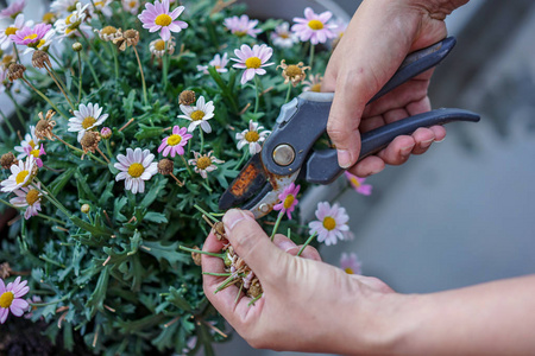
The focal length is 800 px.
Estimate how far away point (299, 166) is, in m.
0.564
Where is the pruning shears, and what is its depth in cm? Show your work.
Position in the image: (312, 125)
Opposite edges: (219, 201), (454, 44)
Size in the image = √((454 − 219)² + (201 − 44)²) = 283 px
Actual size ≈ 19.9 cm
Distance from the camera = focal length × actual size ÷ size in the image = 800 × 19.9 ÷ 283 = 56.3 cm
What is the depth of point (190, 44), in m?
0.646
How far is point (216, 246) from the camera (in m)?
0.536
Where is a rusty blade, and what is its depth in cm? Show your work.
Position in the image: (245, 184)
Opposite edges: (224, 209), (263, 164)
Size in the image = √((263 − 224)² + (209 − 164)²) = 60 px
Actual size ≈ 4.2 cm
Distance from the camera = focal length × actual size ÷ size in the image = 800 × 4.2 ÷ 60 = 56.0 cm
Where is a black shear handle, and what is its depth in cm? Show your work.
Position in the image: (378, 141)
Opposite edges: (304, 173), (473, 113)
Size in the image = √((473 − 304)² + (173 − 113)²) = 179 px
Actual size ≈ 12.8 cm
Distance from the camera = focal length × actual size ÷ size in the image = 800 × 12.8 ÷ 179 = 57.2 cm
